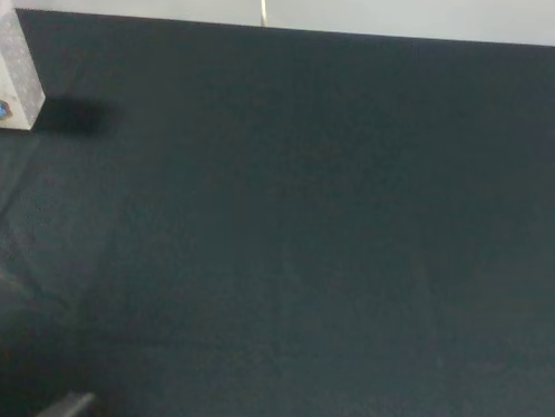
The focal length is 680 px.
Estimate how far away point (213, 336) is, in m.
0.403
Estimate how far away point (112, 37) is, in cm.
59.8
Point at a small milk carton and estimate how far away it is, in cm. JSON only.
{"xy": [6, 73], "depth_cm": 47.5}
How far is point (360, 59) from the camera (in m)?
0.594
